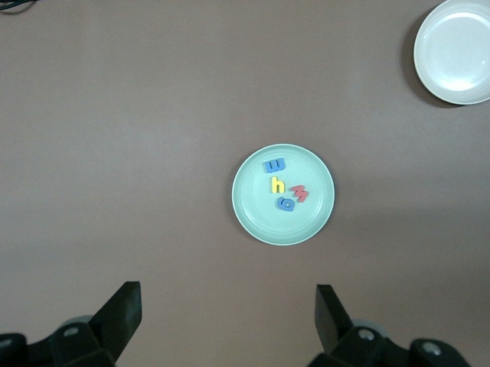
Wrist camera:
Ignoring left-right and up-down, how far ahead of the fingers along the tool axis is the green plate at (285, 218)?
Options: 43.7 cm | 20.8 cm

43.7 cm

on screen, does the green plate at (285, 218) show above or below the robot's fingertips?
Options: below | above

above

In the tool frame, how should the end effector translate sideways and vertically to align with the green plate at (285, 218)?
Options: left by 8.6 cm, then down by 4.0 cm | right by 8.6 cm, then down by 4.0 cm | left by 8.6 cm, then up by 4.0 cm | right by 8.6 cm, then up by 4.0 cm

right by 8.6 cm, then down by 4.0 cm

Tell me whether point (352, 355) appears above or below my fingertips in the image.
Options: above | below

below

